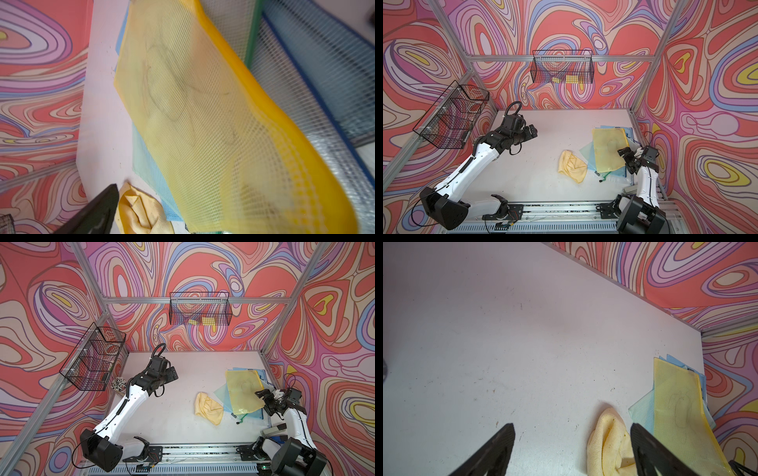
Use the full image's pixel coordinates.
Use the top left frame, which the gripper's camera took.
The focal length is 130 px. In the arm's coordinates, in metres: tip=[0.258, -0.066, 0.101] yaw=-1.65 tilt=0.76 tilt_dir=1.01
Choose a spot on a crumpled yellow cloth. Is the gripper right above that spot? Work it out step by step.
Crumpled yellow cloth: pixel (140, 215)
Going straight down, the gripper lands at: (232, 153)
Offset right in the image ≈ -0.211 m
Offset up in the image ≈ -0.202 m
Image right, in the arm's axes = (cos(yaw), sin(yaw)) = (cos(-1.65), sin(-1.65)) = (-0.079, -0.997)
Image up, in the arm's axes = (-sin(yaw), cos(yaw)) = (0.997, -0.079)
Move = offset right * image right + offset up * image up = -0.211 * (-0.079, -0.997) + (-0.202) * (0.997, -0.079) = (-0.185, 0.226) m
Goal = tip + move = (0.258, -0.066) + (-0.185, 0.226) = (0.073, 0.160) m
Distance to move = sqrt((-0.185)^2 + 0.226^2) = 0.292 m
Lined up (within 0.02 m)? 0.292 >= 0.02, so no
